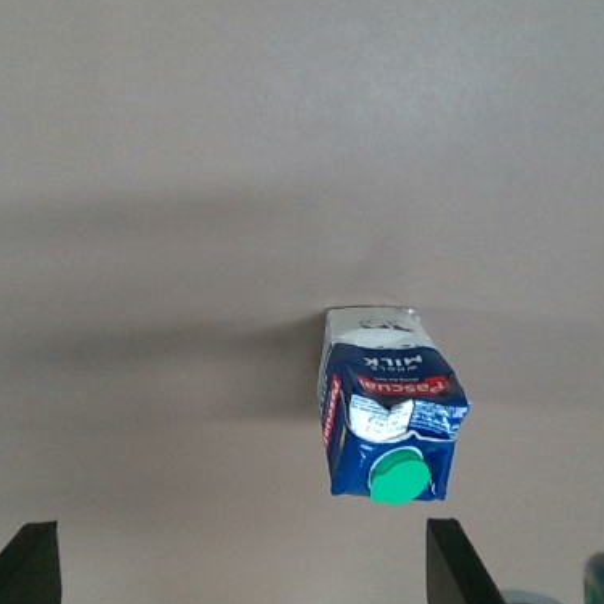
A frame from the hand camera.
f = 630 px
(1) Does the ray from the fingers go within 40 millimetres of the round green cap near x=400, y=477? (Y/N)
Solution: N
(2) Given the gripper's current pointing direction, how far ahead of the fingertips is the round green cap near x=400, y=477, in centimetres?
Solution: 16.3 centimetres
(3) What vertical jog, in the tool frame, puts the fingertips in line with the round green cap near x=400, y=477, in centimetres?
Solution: down by 5.3 centimetres
